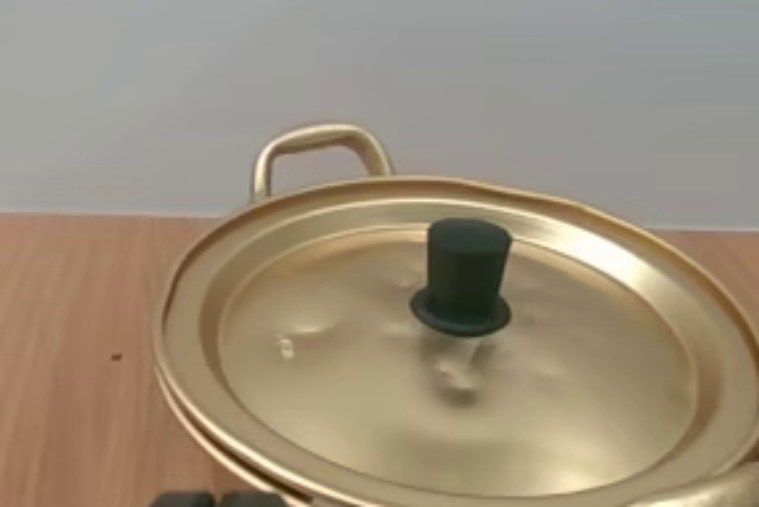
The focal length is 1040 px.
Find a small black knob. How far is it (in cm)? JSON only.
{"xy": [463, 306], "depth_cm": 27.8}
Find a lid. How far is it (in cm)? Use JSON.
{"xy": [433, 354], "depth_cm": 27.2}
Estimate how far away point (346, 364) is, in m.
0.273
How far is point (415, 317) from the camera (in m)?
0.283
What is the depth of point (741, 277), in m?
0.474
